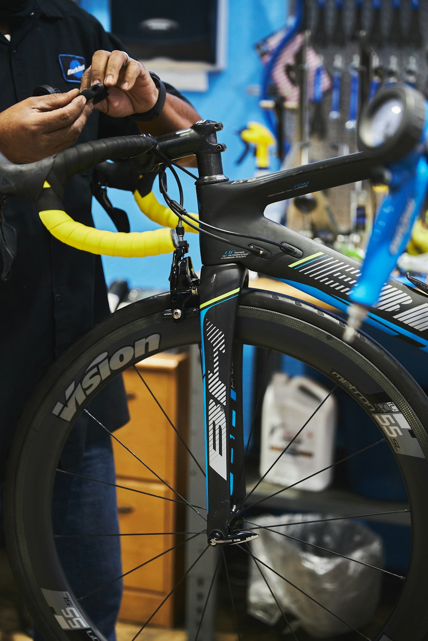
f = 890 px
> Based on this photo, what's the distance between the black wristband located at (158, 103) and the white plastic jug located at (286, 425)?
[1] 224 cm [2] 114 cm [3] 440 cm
[2] 114 cm
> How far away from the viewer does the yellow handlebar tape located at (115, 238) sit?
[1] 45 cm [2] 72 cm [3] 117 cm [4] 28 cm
[3] 117 cm
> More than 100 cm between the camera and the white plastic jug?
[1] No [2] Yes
[2] Yes
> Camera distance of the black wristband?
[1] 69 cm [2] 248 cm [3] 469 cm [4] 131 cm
[4] 131 cm
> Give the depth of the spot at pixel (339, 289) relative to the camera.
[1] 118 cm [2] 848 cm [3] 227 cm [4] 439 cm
[1] 118 cm
